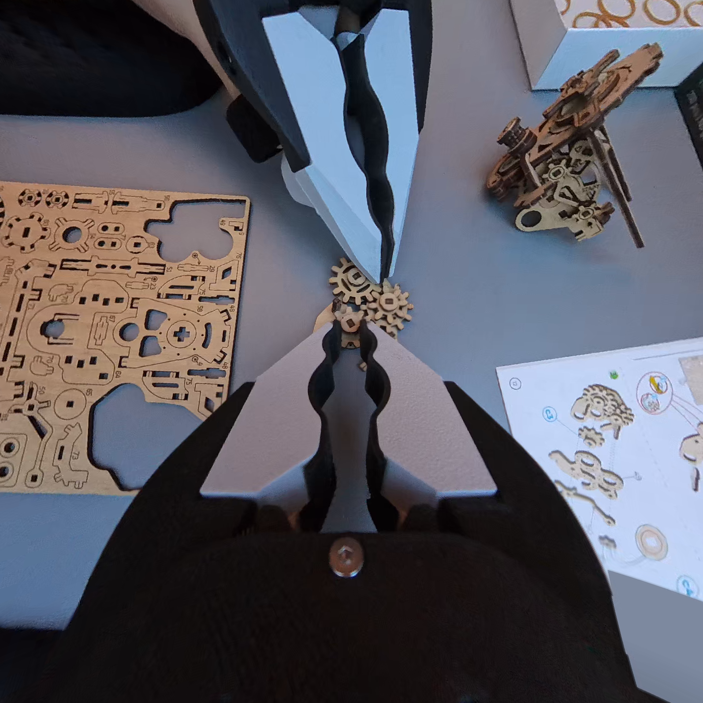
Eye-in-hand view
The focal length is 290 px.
point column 74, row 268 depth estimate (cm) = 16.2
depth to point column 332, row 638 (cm) = 4.2
distance the small gear hub @ column 349, row 323 to point column 691, row 245 (cm) = 21.9
depth reading for the small gear hub @ column 349, row 323 (cm) = 16.2
more distant: point column 161, row 490 or point column 47, row 616 = point column 47, row 616
